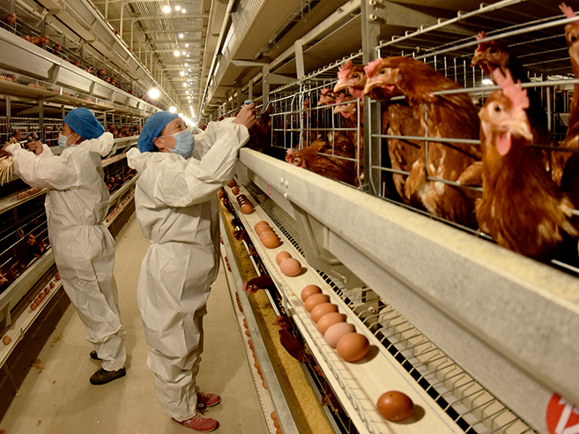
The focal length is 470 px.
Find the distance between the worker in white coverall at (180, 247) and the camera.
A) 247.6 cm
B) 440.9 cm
A)
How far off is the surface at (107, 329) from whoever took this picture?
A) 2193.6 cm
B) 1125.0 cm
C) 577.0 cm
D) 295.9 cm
D)
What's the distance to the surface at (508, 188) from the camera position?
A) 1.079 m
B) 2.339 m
A)
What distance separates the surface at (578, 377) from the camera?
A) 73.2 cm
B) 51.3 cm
A)
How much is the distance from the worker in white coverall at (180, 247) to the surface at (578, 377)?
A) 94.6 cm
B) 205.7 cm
B)
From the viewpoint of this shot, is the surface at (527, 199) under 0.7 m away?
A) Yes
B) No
B)
